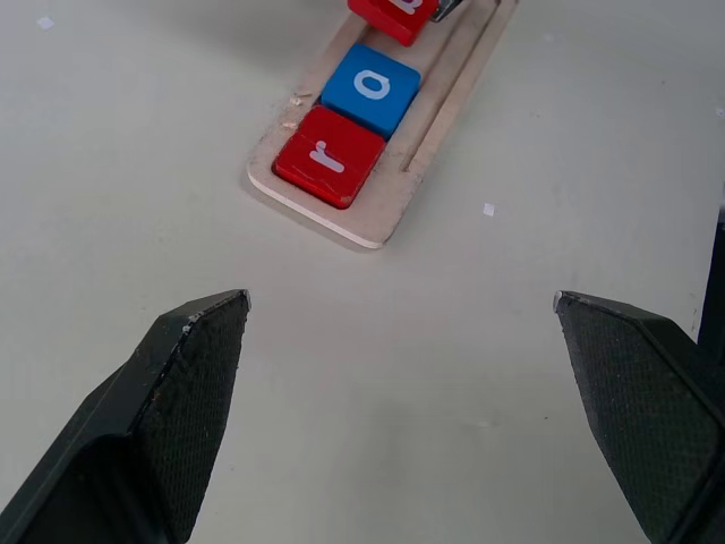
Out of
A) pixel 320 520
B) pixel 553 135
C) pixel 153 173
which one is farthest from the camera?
pixel 553 135

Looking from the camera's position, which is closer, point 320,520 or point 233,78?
point 320,520

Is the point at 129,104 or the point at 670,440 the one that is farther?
the point at 129,104

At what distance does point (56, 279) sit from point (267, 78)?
0.351ft

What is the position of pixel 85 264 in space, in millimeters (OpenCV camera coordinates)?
(-92, -3, 148)

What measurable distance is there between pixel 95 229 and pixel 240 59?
0.09 m

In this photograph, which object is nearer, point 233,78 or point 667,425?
point 667,425

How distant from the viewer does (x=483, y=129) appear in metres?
0.19

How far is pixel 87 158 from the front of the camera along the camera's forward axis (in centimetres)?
15.7

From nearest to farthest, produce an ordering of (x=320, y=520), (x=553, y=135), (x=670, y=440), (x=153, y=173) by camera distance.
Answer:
1. (x=670, y=440)
2. (x=320, y=520)
3. (x=153, y=173)
4. (x=553, y=135)

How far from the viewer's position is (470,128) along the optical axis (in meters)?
0.18

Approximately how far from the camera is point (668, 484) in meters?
0.07

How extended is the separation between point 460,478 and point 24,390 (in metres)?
0.14

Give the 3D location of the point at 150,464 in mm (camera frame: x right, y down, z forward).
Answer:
(-29, 26, 60)

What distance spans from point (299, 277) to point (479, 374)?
0.07 metres

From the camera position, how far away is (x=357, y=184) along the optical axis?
163mm

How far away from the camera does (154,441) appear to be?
6.1cm

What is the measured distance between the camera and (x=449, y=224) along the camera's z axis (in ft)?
0.57

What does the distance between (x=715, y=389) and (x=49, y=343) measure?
0.17 metres

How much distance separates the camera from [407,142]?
17.6 centimetres

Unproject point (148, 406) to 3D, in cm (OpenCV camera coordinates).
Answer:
(-2.9, 1.8, 6.0)

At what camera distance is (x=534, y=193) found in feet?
0.59

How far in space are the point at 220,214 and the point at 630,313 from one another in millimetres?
131
